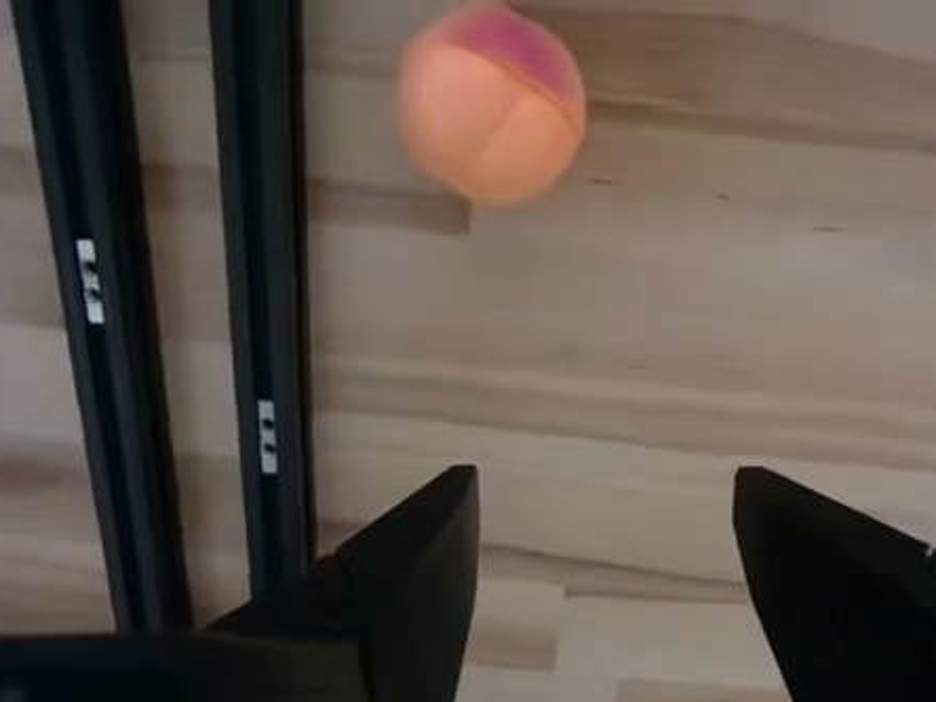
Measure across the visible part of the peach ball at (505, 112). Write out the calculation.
Actual size ≈ 5.2 cm
Endpoints: (406, 52), (575, 155)
Size in the image = √((575 − 406)² + (155 − 52)²) = 198 px
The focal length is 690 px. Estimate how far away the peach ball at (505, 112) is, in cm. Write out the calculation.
Depth = focal length × actual size ÷ size in the image = 690 × 5.2 ÷ 198 = 18.1 cm
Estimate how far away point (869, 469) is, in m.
0.263
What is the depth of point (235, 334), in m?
0.228
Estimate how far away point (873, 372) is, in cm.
24.9
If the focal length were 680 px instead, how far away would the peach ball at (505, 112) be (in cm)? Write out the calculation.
Depth = focal length × actual size ÷ size in the image = 680 × 5.2 ÷ 198 = 17.9 cm
